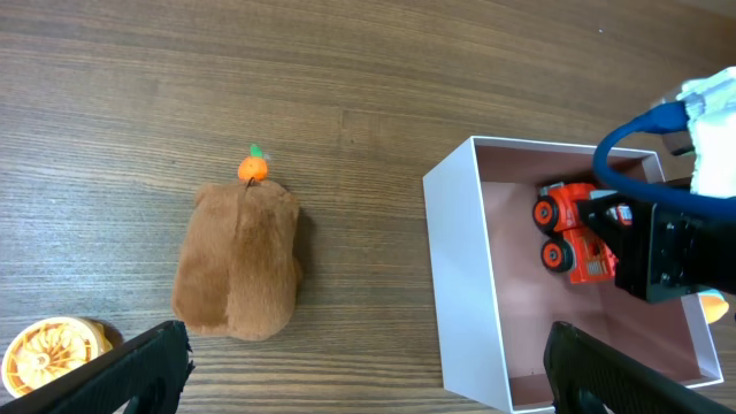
Project the fingertip-to-brown plush vector onto the approach axis: how long is it? In millimetres, please. -> 104
I need to center on the brown plush. Shift left or right? -> left
